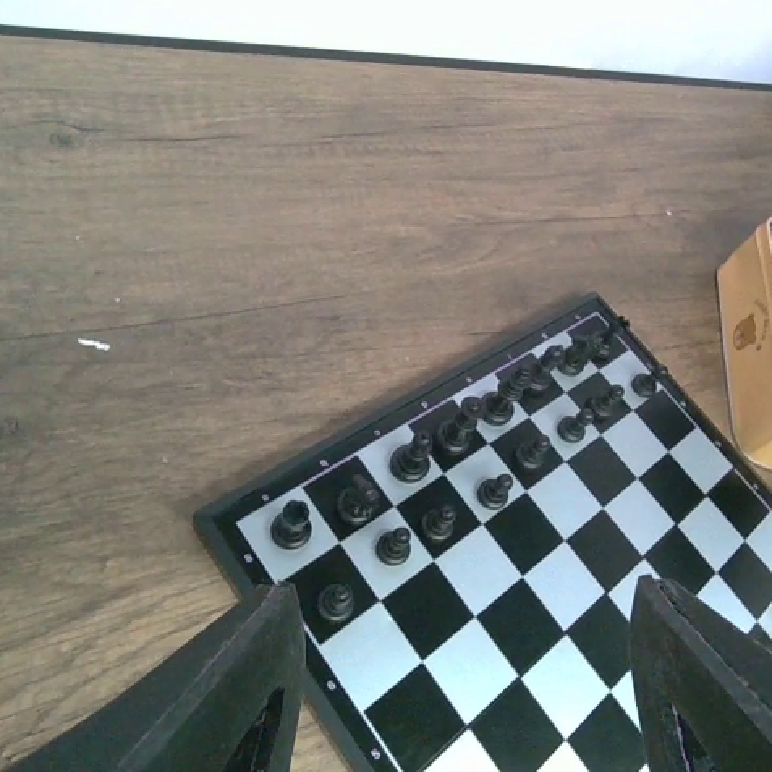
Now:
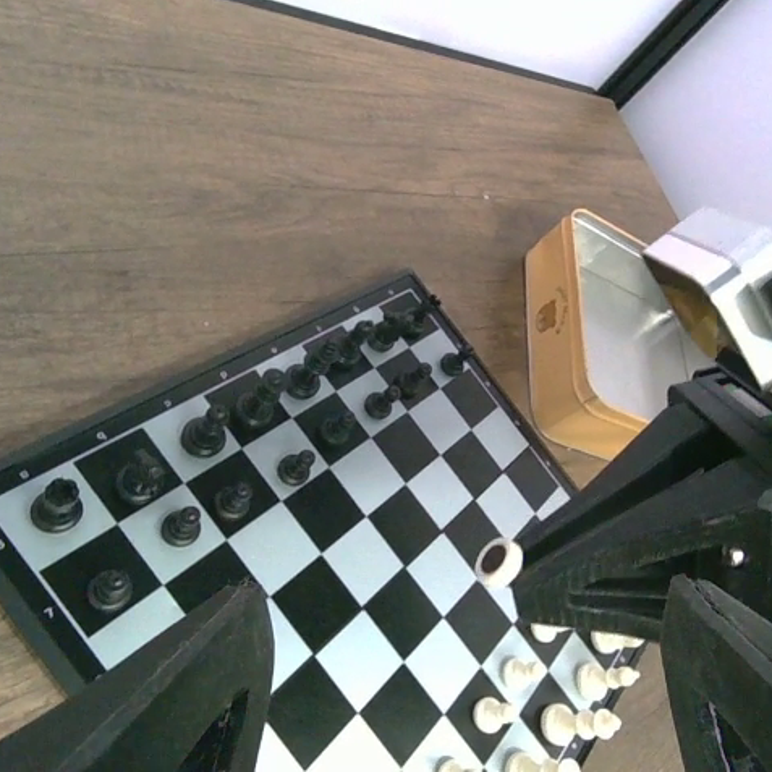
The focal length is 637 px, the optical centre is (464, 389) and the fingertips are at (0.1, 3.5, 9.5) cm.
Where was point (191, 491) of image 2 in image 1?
[401, 513]
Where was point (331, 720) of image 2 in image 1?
[539, 745]
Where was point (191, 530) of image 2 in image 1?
[403, 549]
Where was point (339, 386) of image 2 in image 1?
[531, 411]
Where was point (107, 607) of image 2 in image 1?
[334, 618]
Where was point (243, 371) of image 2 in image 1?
[442, 400]
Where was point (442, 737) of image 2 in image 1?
out of view
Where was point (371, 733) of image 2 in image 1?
[580, 762]
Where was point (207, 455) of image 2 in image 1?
[414, 480]
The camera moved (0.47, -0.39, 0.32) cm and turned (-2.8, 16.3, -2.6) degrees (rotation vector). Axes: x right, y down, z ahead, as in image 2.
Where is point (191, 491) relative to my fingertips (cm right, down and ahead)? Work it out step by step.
In image 1: (401, 513)
Lens distortion: small, but the point shifts too little to triangulate reliably
Depth by eye ≈ 28.1 cm
Right of the camera = (x - centre x) · depth / focal length = (191 - 464) · 28.1 / 637 = -12.0 cm
Down from the camera = (y - centre y) · depth / focal length = (491 - 389) · 28.1 / 637 = 4.5 cm
From the fingertips = (right, down, depth) - fingertips = (-12.0, 4.5, 28.1) - (0.1, 3.5, 9.5) = (-12.1, 1.0, 18.6) cm
Between the fingers? no
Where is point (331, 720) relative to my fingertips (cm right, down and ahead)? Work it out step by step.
In image 1: (539, 745)
Lens distortion: small
With the camera's turn undone = (539, 745) rotated by (2.8, -16.3, 2.6) degrees = (341, 707)
Disparity in y = 707 - 720 = -13 px
Pixels from centre = 707 - 389 = 318 px
Depth = (focal length · move down - pixels from centre · move ahead) / disparity = (637 · (-0.39) - 318 · 0.32) / (-13) = (-248.43 - 101.76) / (-13) = -350.19 / (-13) = 26.9 cm
Right of the camera ≈ -5.7 cm
Down from the camera ≈ 14.2 cm
From the fingertips = (right, down, depth) - fingertips = (-5.7, 14.2, 26.9) - (0.1, 3.5, 9.5) = (-5.8, 10.7, 17.4) cm
Between the fingers? no
